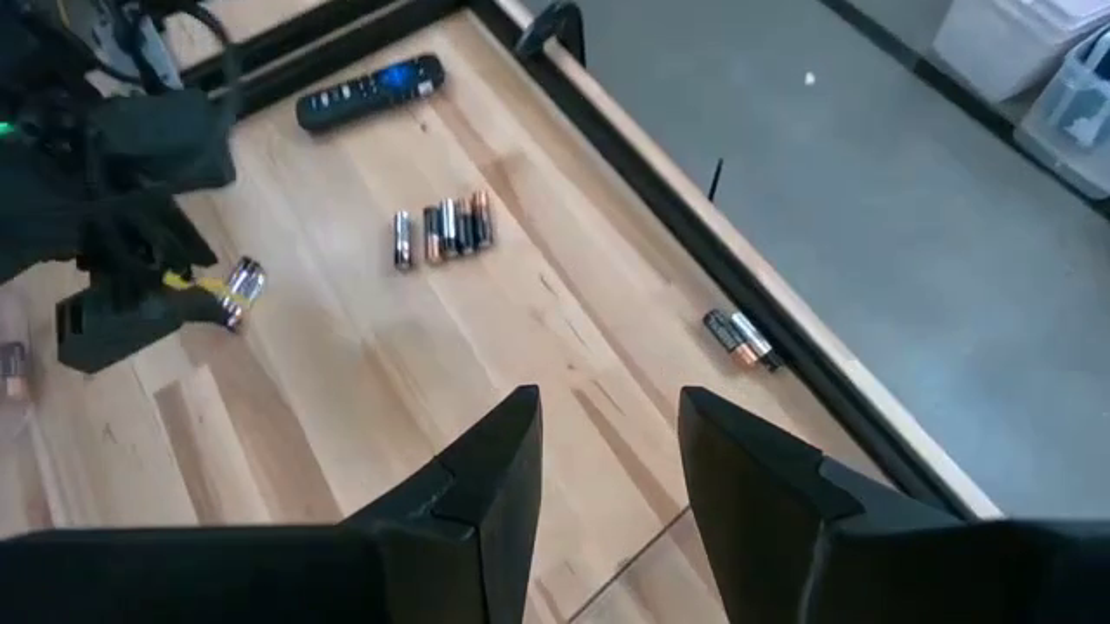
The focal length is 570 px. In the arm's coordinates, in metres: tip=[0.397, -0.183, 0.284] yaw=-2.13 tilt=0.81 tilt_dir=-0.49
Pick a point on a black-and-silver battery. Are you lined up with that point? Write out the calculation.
Black-and-silver battery: at (403, 222)
Spot straight below the gripper: (614, 532)
Gap right in the image ≈ -0.165 m
Gap up in the image ≈ 0.238 m
Image right, in the arm's axes = (cos(yaw), sin(yaw)) = (cos(-2.13), sin(-2.13)) = (-0.531, -0.848)
Image up, in the arm's axes = (-sin(yaw), cos(yaw)) = (0.848, -0.531)
Move = gap right × image right + gap up × image up = -0.165 × (-0.531, -0.848) + 0.238 × (0.848, -0.531) = (0.289, 0.014) m
New position = tip + move = (0.397, -0.183) + (0.289, 0.014) = (0.686, -0.169) m
Distance to move = √(0.289² + 0.014²) = 0.289 m
Lined up (within 0.02 m)? 0.289 ≥ 0.02, so no
